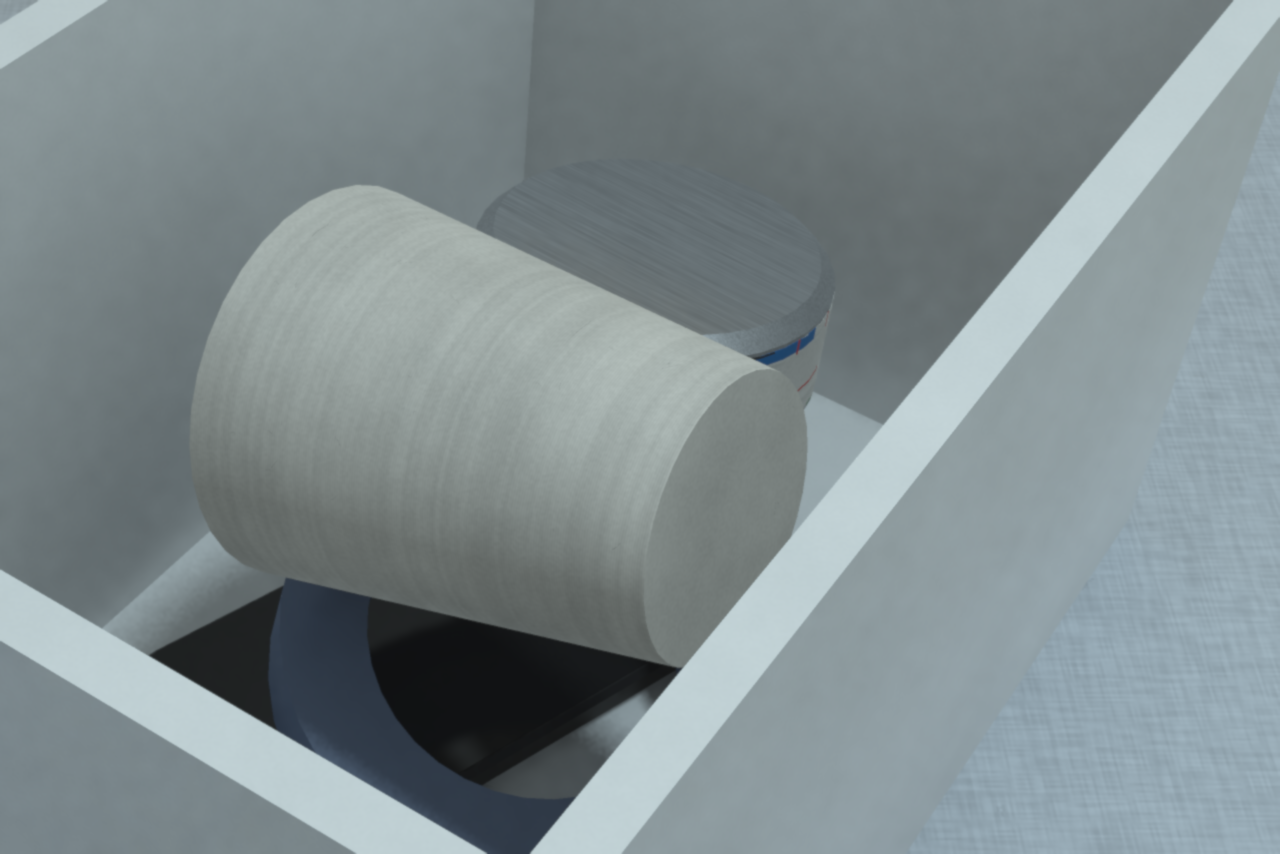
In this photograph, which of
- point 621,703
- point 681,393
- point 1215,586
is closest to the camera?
point 681,393

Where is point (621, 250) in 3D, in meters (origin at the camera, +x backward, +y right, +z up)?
(-0.519, -0.004, 0.041)

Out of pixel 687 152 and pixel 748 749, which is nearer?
pixel 748 749

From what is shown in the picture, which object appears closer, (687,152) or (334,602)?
(334,602)

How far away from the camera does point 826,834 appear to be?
0.427m

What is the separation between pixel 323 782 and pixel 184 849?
1.29 inches

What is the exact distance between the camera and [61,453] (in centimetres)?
49.6

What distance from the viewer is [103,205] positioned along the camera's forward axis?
0.470 m

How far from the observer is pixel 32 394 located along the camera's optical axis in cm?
47.7

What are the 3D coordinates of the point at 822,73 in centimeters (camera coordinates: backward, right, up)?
(-56.0, 4.5, 8.8)

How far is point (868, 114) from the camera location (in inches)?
22.04

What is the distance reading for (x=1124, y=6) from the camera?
504mm

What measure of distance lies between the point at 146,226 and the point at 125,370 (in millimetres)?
36

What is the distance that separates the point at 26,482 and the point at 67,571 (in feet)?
0.120

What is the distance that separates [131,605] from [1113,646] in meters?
0.245

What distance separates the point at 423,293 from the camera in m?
0.430

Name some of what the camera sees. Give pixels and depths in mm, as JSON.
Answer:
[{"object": "cup", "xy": [486, 435], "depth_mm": 414}]

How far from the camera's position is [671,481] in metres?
0.402
